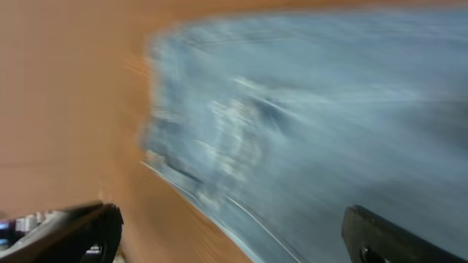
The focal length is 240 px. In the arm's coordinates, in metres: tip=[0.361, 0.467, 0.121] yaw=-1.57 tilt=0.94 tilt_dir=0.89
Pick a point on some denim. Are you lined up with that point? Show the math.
Denim: at (308, 123)
Where the gripper would land if it went straight down: (352, 189)
Gap right in the image ≈ -0.036 m
Gap up in the image ≈ 0.054 m
Image right, in the arm's axes = (cos(yaw), sin(yaw)) = (cos(-1.57), sin(-1.57)) = (0.001, -1.000)
Image up, in the arm's axes = (-sin(yaw), cos(yaw)) = (1.000, 0.001)
Move = gap right × image right + gap up × image up = -0.036 × (0.001, -1.000) + 0.054 × (1.000, 0.001) = (0.054, 0.036) m
New position = tip + move = (0.361, 0.467) + (0.054, 0.036) = (0.415, 0.503) m
Distance to move = √(0.054² + 0.036²) = 0.065 m
Lined up (within 0.02 m)? 0.065 ≥ 0.02, so no
